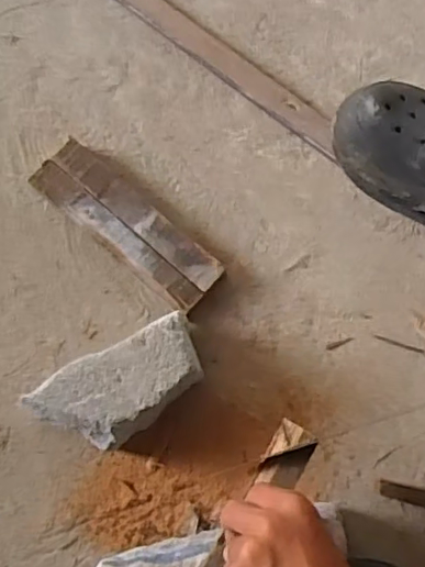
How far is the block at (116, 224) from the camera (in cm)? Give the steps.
Edges: (50, 158), (208, 291)
Physical size ~ 20.2 cm
Size in pixels = sqrt((208 - 50)**2 + (291 - 158)**2) = 207 px
Focal length ~ 620 px
Depth = focal length * physical size / size in pixels = 620 * 20.2 / 207 = 60.5 cm
